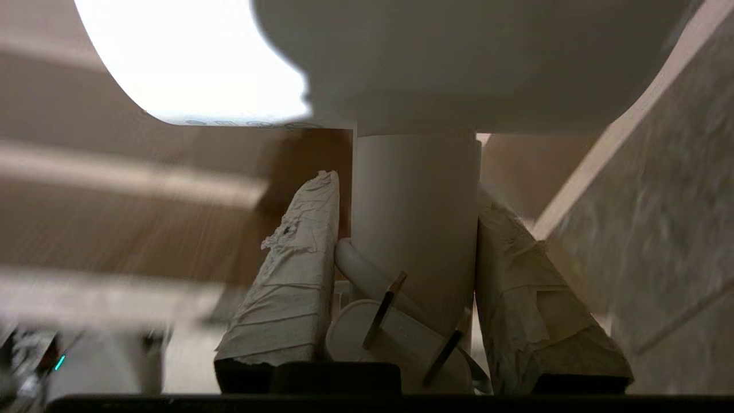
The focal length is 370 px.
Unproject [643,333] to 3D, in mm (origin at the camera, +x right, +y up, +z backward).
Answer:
(218, -101, -292)

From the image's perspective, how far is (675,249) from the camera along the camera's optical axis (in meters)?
0.276

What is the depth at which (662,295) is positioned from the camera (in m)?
0.282

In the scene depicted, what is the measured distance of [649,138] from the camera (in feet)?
0.976

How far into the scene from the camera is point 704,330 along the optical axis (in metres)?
0.258

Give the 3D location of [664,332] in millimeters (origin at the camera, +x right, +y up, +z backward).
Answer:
(225, -96, -279)

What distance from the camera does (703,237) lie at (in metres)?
0.261

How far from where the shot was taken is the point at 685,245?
0.887ft

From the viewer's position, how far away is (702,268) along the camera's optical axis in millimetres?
260

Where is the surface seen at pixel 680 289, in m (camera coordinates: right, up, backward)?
(0.230, -0.061, -0.271)

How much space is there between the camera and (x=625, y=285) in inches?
12.07

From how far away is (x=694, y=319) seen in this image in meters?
0.264
